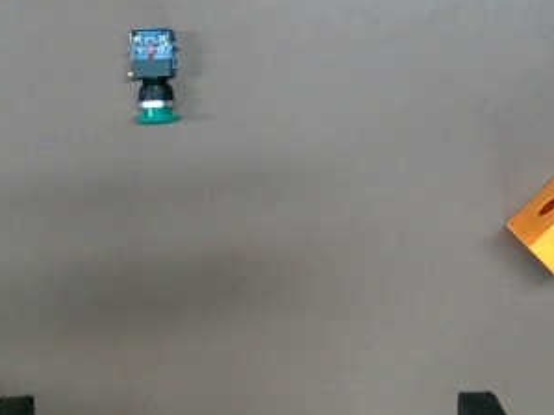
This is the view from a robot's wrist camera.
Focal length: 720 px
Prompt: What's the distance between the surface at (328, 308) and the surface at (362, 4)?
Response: ~27.1 cm

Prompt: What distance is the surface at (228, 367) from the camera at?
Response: Looks like 67.9 cm.

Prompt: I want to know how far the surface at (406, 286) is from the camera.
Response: It's about 64.9 cm away.

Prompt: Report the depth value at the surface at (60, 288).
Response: I'd say 67.1 cm.

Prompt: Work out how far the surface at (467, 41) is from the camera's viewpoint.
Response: 59.4 cm, roughly.

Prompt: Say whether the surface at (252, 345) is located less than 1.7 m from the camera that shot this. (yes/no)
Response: yes

